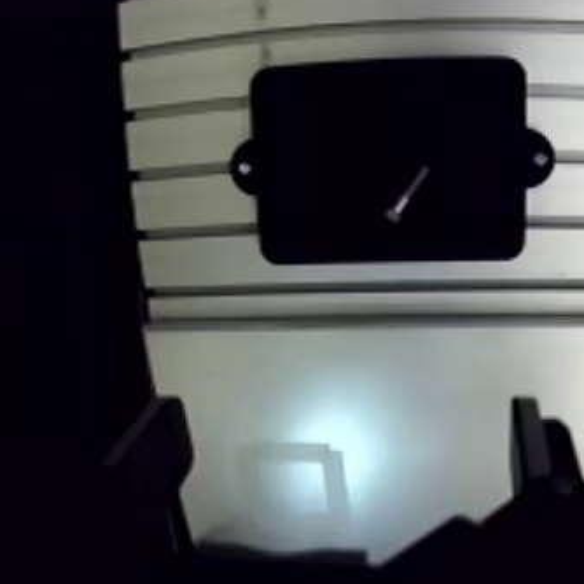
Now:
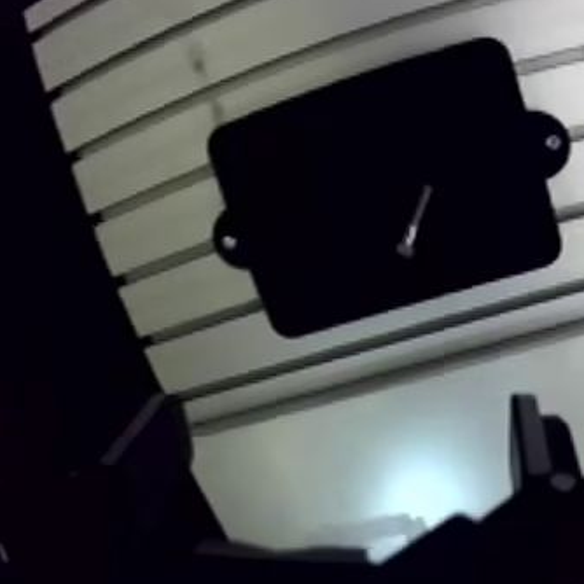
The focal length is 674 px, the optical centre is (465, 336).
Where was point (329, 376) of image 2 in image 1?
[295, 307]
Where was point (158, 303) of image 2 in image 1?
[164, 204]
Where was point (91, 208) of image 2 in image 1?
[129, 105]
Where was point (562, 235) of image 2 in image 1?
[526, 238]
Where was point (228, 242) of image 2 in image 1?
[243, 167]
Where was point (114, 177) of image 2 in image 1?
[158, 84]
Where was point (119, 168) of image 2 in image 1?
[164, 78]
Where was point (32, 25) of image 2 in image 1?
out of view
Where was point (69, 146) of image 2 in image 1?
[124, 44]
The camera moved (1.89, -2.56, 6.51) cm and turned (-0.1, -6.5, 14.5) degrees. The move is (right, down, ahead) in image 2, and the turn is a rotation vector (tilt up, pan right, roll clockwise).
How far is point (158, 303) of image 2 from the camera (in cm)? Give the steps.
Same point in image 1: (164, 204)
Lens distortion: too large to triangulate
Depth ≈ 45.4 cm
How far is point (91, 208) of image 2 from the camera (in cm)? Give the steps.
Same point in image 1: (129, 105)
Lens distortion: too large to triangulate
Depth ≈ 42.7 cm
